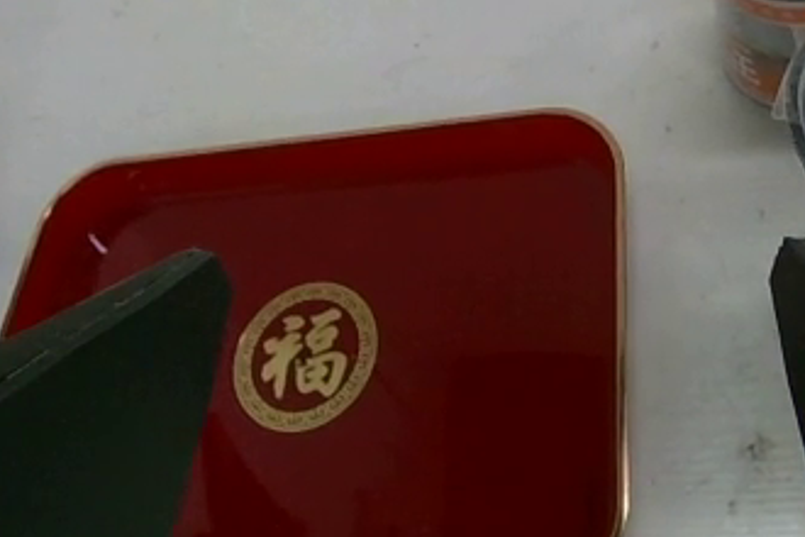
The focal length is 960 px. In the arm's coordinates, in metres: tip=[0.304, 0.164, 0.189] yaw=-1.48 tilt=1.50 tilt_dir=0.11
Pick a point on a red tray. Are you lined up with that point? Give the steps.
Red tray: at (413, 445)
Going straight down, the gripper lands at: (672, 531)
Error right in the image ≈ -0.081 m
Error up in the image ≈ 0.033 m
Image right, in the arm's axes = (cos(yaw), sin(yaw)) = (cos(-1.48), sin(-1.48)) = (0.091, -0.996)
Image up, in the arm's axes = (-sin(yaw), cos(yaw)) = (0.996, 0.091)
Move = error right × image right + error up × image up = -0.081 × (0.091, -0.996) + 0.033 × (0.996, 0.091) = (0.025, 0.084) m
Target = tip + move = (0.304, 0.164) + (0.025, 0.084) = (0.329, 0.248) m
Distance to move = √(0.025² + 0.084²) = 0.088 m
Lined up (within 0.02 m)? 0.088 ≥ 0.02, so no
